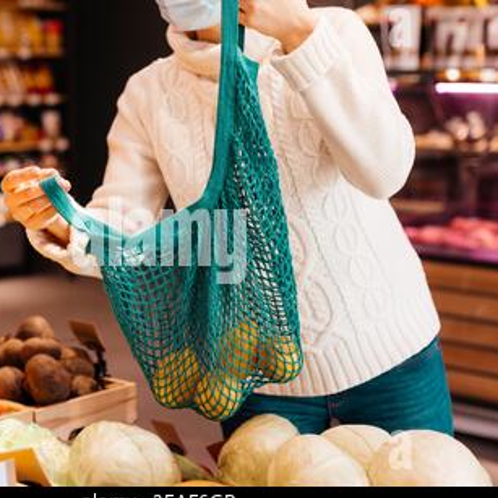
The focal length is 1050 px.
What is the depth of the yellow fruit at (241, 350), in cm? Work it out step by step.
Endpoints: (243, 321), (239, 379)
Actual span ~ 9.3 cm
Apparent span = sqrt((243 - 239)**2 + (379 - 321)**2) = 58 px
Distance from the camera = focal length * actual span / apparent span = 1050 * 9.3 / 58 = 168.4 cm
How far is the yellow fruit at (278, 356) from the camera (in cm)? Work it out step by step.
Endpoints: (281, 335), (281, 383)
Actual span ~ 7.8 cm
Apparent span = 383 - 335 = 48 px
Distance from the camera = focal length * actual span / apparent span = 1050 * 7.8 / 48 = 170.6 cm
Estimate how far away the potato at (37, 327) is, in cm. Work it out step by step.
Endpoints: (14, 334), (54, 331)
Actual span ~ 10.9 cm
Apparent span = sqrt((54 - 14)**2 + (334 - 331)**2) = 40 px
Distance from the camera = focal length * actual span / apparent span = 1050 * 10.9 / 40 = 286.1 cm
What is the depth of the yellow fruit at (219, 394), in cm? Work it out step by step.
Endpoints: (194, 398), (245, 398)
Actual span ~ 8.4 cm
Apparent span = 245 - 194 = 51 px
Distance from the camera = focal length * actual span / apparent span = 1050 * 8.4 / 51 = 172.9 cm
